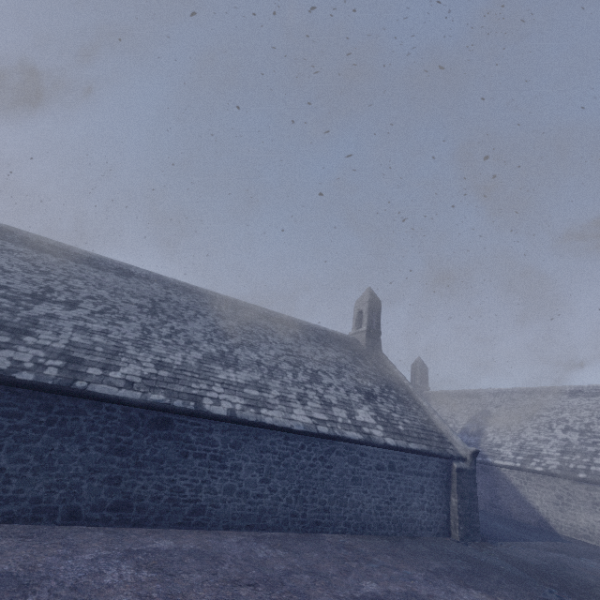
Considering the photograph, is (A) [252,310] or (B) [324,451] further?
(A) [252,310]

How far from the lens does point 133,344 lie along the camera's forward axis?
394 inches

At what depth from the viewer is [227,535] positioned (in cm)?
796

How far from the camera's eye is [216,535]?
7836mm

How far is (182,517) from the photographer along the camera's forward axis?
7953 mm

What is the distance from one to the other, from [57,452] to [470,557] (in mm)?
12414

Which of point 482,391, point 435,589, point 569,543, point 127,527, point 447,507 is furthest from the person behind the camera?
point 482,391

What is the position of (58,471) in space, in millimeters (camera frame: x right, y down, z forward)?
(-5733, 4063, 7125)

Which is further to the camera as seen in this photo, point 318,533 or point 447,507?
point 447,507

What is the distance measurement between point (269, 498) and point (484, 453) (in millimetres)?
18837

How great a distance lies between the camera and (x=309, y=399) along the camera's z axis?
11641 mm

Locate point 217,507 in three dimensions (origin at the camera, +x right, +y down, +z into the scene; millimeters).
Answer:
(-2314, 5792, 8367)

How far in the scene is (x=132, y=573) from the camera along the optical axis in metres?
5.46

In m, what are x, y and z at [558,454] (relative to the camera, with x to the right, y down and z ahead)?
(15.38, 9.18, 17.86)

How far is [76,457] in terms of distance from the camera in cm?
734

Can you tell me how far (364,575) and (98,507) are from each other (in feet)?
21.4

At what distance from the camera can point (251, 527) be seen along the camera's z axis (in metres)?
8.61

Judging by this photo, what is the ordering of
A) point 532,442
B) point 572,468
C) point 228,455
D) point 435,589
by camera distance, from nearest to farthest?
point 435,589
point 228,455
point 572,468
point 532,442

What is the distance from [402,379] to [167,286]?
45.2 feet

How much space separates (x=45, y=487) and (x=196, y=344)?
18.5 ft

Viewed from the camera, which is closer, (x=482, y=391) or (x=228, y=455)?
(x=228, y=455)

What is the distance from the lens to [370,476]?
10.8 m

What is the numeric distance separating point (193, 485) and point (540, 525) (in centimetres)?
1999
